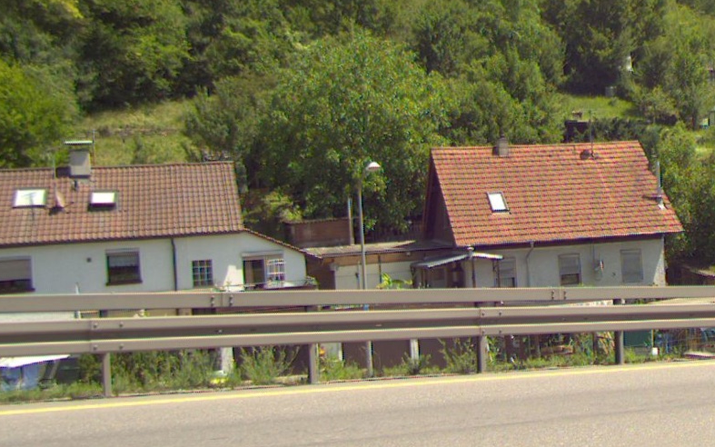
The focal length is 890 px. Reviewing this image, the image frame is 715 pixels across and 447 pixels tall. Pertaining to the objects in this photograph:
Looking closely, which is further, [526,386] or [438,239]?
[438,239]

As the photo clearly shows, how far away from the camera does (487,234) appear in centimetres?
3797

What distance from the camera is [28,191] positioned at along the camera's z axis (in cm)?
3795

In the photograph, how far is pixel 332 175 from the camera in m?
47.8

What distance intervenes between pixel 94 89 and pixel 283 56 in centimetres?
1575

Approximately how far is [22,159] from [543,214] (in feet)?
82.6

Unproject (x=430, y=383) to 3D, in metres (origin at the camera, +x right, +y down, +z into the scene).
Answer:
(0.71, 1.49, 8.67)

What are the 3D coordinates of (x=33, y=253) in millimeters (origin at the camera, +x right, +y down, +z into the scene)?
(-11888, 1057, 36283)

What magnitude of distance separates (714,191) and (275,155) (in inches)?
930

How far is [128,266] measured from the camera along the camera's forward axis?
40.0 meters

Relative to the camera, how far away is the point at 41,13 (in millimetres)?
62014

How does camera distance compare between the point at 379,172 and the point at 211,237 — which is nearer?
the point at 211,237

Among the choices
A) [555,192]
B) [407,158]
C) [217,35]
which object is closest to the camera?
[555,192]

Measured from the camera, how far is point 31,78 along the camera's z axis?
47951 mm

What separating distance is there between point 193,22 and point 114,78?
296 inches

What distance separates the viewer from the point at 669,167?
1650 inches

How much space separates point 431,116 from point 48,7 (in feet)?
94.9

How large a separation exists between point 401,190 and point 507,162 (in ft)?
24.3

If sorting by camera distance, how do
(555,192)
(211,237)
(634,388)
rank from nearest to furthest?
(634,388) → (211,237) → (555,192)

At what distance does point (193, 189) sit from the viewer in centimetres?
3888

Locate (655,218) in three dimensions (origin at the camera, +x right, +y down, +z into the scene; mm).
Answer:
(13551, -219, 39218)

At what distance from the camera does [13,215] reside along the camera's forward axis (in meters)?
36.6
